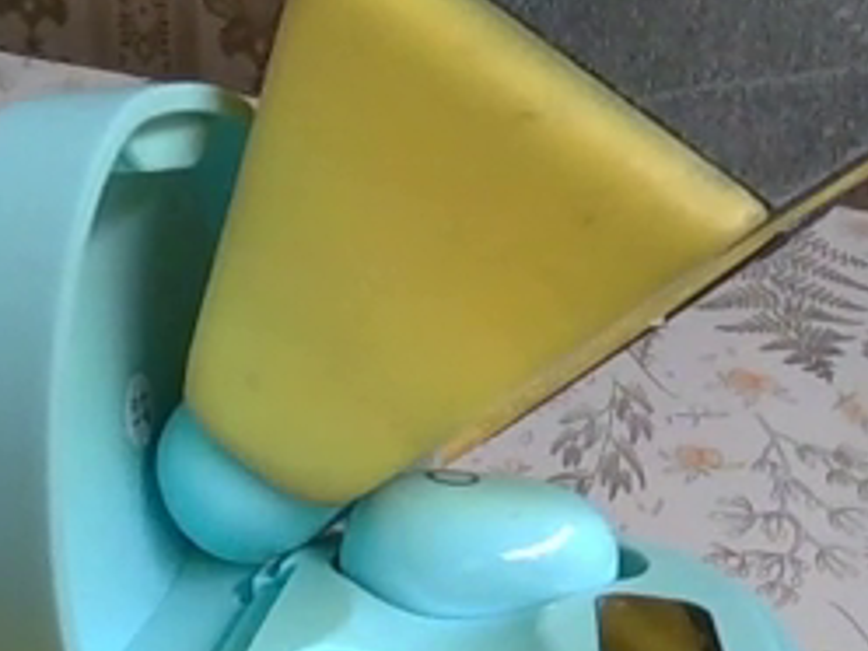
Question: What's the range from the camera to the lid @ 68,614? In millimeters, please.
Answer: 67mm

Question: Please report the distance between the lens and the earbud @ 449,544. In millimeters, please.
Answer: 97mm

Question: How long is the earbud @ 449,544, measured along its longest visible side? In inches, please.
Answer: 0.8in

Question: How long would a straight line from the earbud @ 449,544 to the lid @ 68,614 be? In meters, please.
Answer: 0.035m

